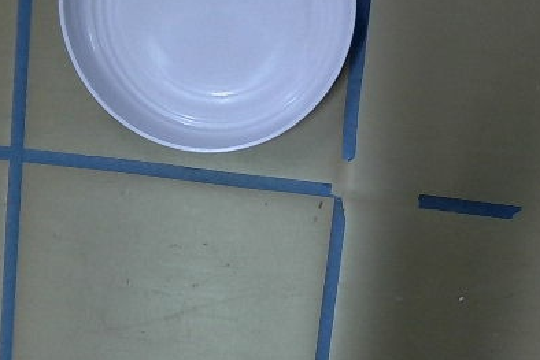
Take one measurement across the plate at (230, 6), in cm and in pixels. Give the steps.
Physical size ≈ 19.9 cm
Endpoints: (59, 6), (354, 6)
Size in the image = 354 − 59 = 295 px
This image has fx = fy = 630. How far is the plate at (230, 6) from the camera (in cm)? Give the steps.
Depth = focal length × physical size / size in the image = 630 × 19.9 / 295 = 42.5 cm
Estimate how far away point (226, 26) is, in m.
0.447
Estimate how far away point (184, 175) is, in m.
0.464
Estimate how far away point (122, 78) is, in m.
0.446
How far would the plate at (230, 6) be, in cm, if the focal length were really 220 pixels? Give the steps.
Depth = focal length × physical size / size in the image = 220 × 19.9 / 295 = 14.8 cm
